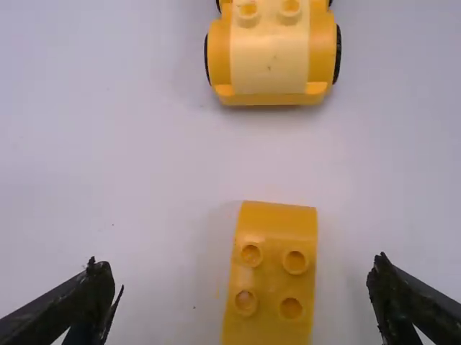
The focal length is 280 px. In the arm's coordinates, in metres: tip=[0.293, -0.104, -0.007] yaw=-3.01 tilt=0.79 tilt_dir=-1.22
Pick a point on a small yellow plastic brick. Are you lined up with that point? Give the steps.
Small yellow plastic brick: pixel (270, 277)
Where the gripper would land, going straight down: (243, 276)
Gap right in the image ≈ 0.010 m
Gap up in the image ≈ 0.000 m
Image right, in the arm's axes = (cos(yaw), sin(yaw)) = (cos(-3.01), sin(-3.01)) = (-0.991, -0.131)
Image up, in the arm's axes = (-sin(yaw), cos(yaw)) = (0.131, -0.991)
Move = gap right * image right + gap up * image up = 0.010 * (-0.991, -0.131) + 0.000 * (0.131, -0.991) = (-0.010, -0.001) m
New position = tip + move = (0.293, -0.104) + (-0.010, -0.001) = (0.283, -0.105) m
Distance to move = sqrt((-0.010)^2 + (-0.001)^2) = 0.010 m
Lined up (within 0.02 m)? 0.010 < 0.02, so yes
